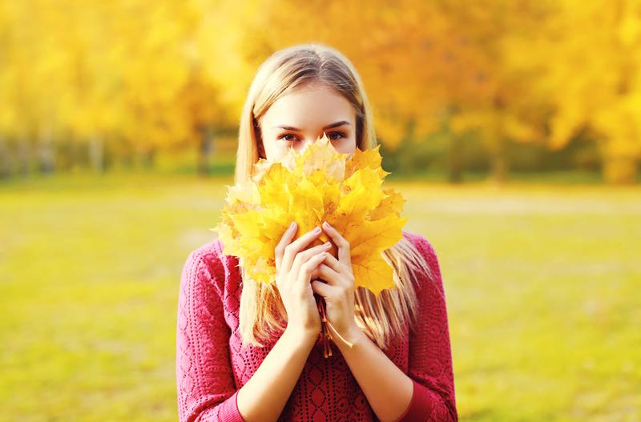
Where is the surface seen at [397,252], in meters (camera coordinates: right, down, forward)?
(0.27, 0.14, 2.29)

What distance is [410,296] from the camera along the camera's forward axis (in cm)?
231

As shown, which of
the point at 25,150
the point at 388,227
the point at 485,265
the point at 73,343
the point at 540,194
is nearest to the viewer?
the point at 388,227

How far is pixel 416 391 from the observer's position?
209cm

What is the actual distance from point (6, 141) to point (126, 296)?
103 ft

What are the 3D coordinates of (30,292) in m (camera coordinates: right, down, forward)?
(-4.39, 1.24, 10.03)

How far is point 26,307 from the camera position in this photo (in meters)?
9.21

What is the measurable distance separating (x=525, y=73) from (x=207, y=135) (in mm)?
16515

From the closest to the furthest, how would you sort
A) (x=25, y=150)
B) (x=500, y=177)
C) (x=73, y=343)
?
(x=73, y=343)
(x=500, y=177)
(x=25, y=150)

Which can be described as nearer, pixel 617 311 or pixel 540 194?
pixel 617 311

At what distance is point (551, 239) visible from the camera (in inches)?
545

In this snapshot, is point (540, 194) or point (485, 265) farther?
point (540, 194)

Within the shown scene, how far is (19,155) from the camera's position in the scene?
37406mm

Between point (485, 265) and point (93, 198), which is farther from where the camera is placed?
point (93, 198)

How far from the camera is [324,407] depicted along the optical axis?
2117 millimetres

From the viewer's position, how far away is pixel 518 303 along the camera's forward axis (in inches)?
356

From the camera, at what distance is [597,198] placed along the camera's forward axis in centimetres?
2203

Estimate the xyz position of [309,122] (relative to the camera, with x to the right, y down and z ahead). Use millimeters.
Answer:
(-34, -283, 2111)

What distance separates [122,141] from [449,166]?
18612 millimetres

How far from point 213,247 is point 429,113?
2624 cm

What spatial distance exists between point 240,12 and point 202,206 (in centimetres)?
635

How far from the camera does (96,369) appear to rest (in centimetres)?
674

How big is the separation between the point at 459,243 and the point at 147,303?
6983 mm
